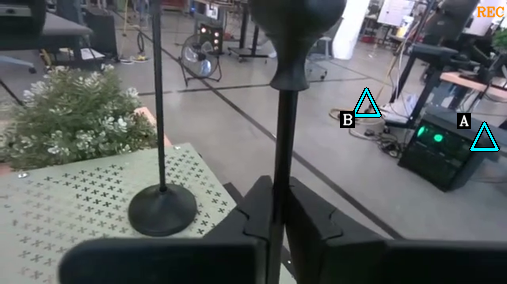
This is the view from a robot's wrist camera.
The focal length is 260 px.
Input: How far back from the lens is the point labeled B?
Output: roughly 3.76 m
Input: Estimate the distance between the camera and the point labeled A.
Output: roughly 1.93 m
